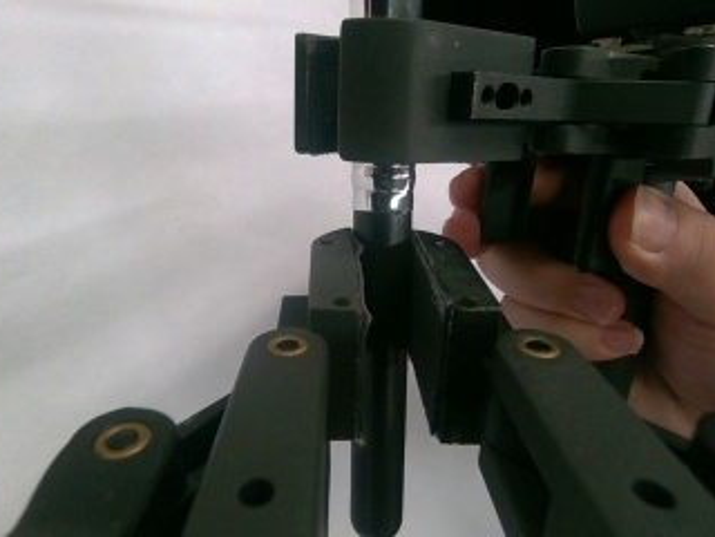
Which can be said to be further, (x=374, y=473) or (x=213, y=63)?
(x=213, y=63)

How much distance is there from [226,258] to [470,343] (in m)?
0.136

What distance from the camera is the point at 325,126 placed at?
8.3 centimetres

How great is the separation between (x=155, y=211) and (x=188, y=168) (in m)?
0.030

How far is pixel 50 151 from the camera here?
15.7 centimetres

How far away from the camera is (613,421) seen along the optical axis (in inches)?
2.29

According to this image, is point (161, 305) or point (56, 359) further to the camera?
point (161, 305)

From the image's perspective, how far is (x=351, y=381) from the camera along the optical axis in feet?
0.254

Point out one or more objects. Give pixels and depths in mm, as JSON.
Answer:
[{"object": "black handle", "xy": [380, 334], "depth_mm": 96}]

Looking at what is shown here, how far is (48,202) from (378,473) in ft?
0.427

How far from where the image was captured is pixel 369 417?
0.323 ft

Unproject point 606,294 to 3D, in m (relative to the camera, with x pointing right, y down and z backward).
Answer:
(0.078, 0.008, -0.155)

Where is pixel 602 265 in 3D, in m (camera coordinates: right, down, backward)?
(0.074, -0.001, -0.150)

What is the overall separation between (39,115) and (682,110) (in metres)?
0.187

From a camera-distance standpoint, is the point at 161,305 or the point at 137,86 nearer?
the point at 161,305

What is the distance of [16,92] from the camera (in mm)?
158

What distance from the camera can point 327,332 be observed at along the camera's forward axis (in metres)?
0.076

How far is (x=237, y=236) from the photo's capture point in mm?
203
